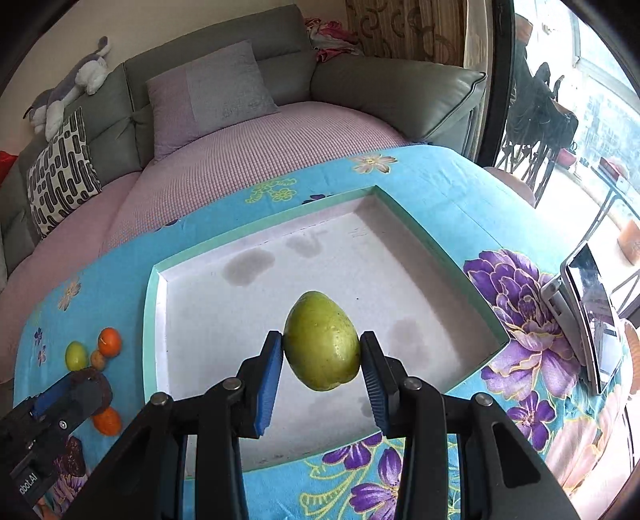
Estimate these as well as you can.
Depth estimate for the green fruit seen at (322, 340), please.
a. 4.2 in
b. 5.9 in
a

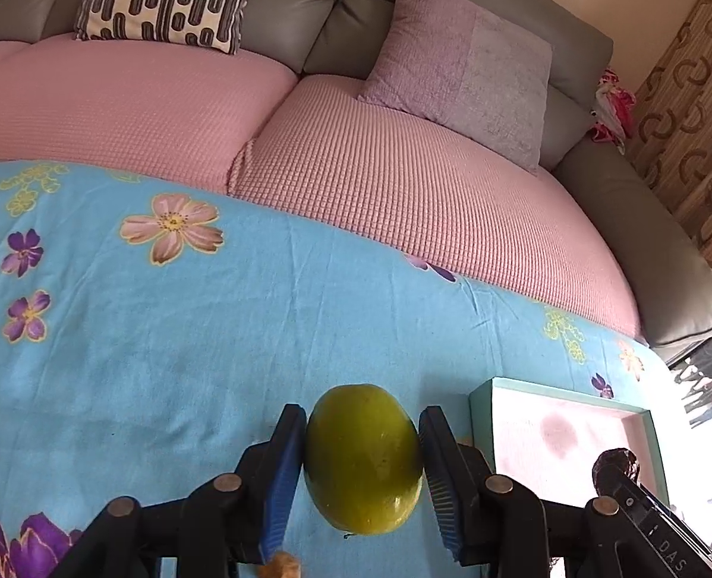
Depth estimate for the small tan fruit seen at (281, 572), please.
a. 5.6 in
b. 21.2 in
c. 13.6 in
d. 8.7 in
a

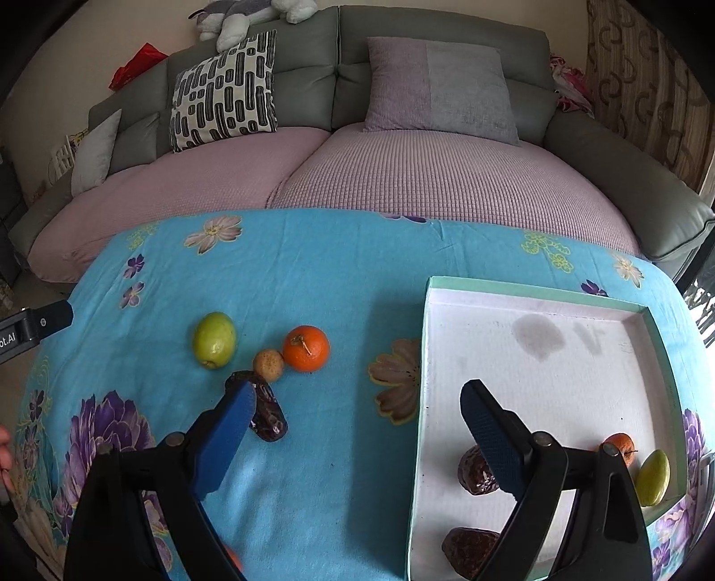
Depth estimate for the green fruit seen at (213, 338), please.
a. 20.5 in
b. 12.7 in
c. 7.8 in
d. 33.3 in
c

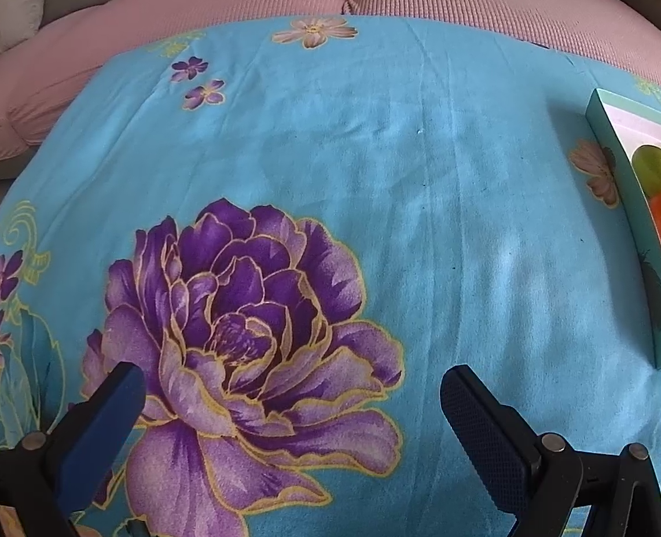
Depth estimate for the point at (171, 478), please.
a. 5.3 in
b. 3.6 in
a

